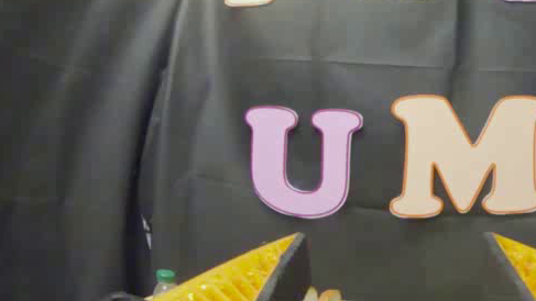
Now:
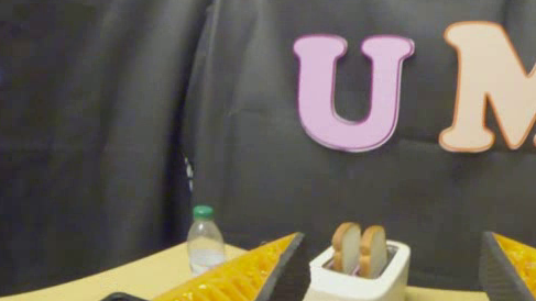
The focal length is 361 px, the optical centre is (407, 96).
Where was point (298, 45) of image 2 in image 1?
[251, 115]
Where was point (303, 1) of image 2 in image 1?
[255, 70]
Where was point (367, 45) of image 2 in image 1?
[317, 118]
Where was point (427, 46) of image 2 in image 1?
[375, 119]
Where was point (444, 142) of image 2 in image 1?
[394, 209]
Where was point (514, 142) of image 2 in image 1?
[463, 207]
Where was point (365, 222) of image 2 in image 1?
[321, 286]
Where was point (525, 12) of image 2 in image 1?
[471, 82]
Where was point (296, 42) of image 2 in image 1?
[248, 112]
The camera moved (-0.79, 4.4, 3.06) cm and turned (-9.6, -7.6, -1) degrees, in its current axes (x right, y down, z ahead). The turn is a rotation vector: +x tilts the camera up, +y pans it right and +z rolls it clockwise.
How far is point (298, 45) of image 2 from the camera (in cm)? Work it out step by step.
Same point in image 1: (251, 115)
Lens distortion: too large to triangulate
Depth by eye ~ 88.3 cm
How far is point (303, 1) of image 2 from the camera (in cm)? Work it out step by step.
Same point in image 1: (255, 70)
Lens distortion: too large to triangulate
Depth by eye ~ 90.8 cm
